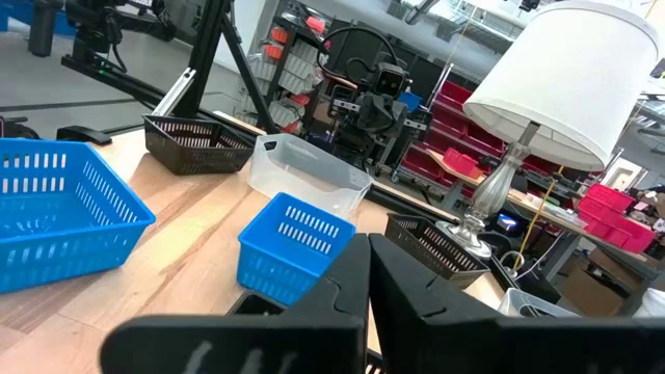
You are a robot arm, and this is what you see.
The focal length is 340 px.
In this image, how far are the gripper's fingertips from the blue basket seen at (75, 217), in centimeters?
That's about 34.3 cm.
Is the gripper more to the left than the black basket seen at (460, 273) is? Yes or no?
yes
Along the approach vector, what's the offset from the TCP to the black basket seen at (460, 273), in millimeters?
305 mm or so.
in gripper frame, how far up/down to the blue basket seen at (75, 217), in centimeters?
The gripper should go 8.6 cm down.
